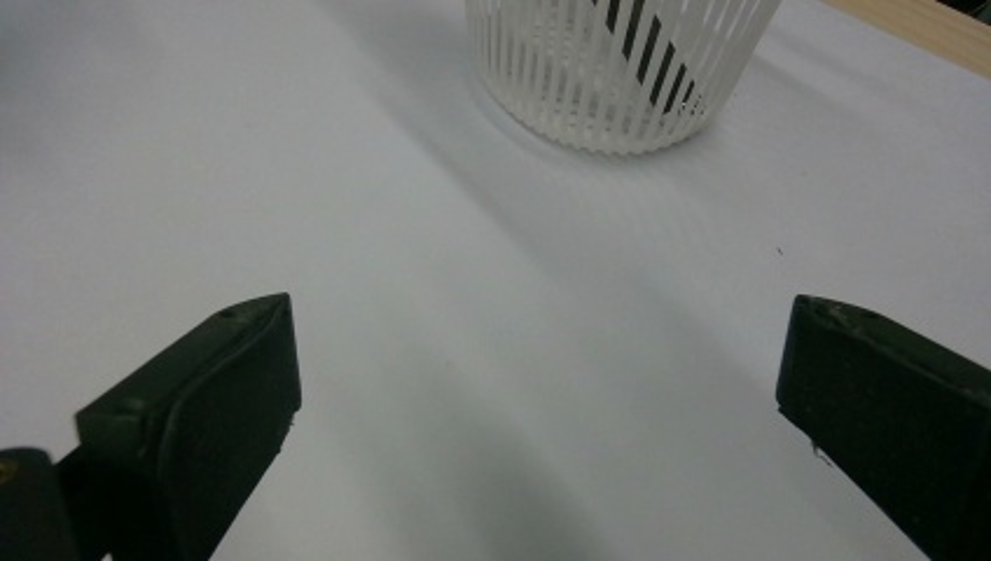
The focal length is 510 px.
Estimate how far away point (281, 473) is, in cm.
15.6
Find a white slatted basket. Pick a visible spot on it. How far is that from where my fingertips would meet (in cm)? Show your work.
Where the fingertips would meet: at (534, 309), depth ≈ 11.2 cm
White slatted basket: at (611, 71), depth ≈ 17.8 cm
Forward = object depth − fingertip depth = 17.8 − 11.2 = 6.6 cm
Right of the fingertips ≈ 3.2 cm
Down from the fingertips ≈ -8.0 cm
Total distance = √(forward² + right² + down²) = √(6.6² + 3.2² + (-8.0)²) = 10.9 cm
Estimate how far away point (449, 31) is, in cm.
27.5
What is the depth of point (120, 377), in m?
0.17
